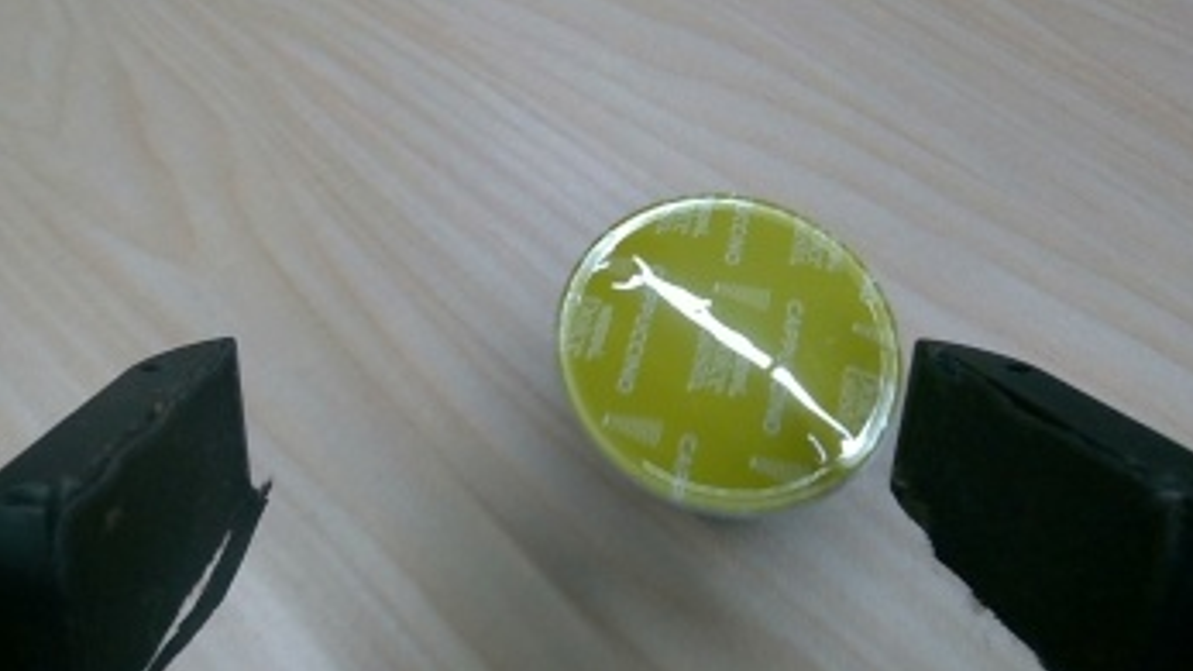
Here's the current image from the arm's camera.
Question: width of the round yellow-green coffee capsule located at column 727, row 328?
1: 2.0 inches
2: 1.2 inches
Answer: 1

